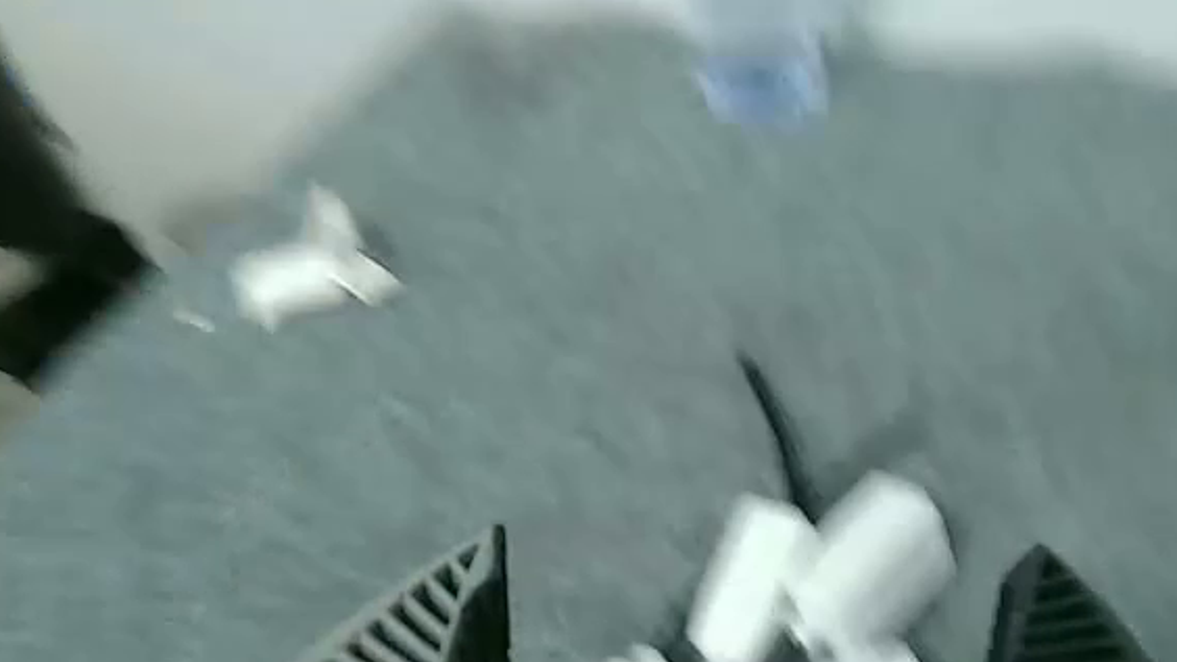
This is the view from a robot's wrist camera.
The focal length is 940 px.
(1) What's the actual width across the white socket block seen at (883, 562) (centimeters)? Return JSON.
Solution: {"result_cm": 3.7}
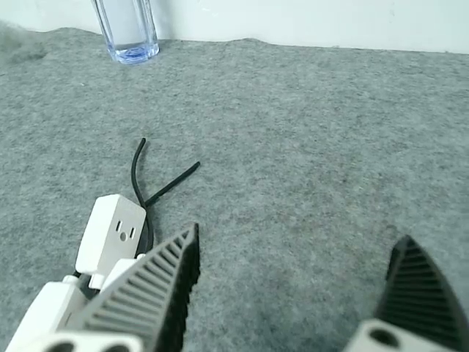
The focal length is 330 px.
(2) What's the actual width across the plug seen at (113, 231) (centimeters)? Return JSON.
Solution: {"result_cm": 3.2}
